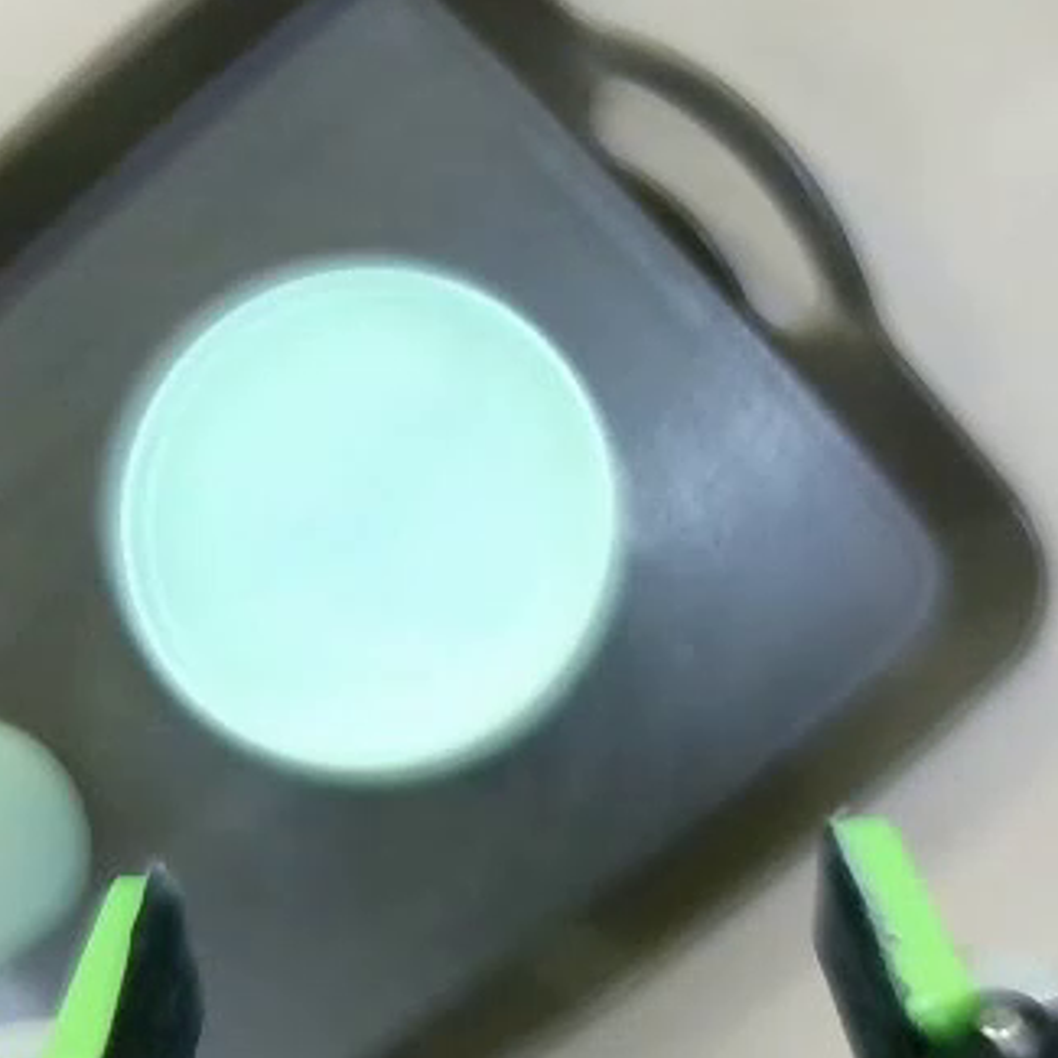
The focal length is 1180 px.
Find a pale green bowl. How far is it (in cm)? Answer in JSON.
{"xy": [362, 519], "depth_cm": 27.6}
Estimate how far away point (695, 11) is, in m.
0.317
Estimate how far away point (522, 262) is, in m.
0.314
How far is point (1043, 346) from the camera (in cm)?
29.5
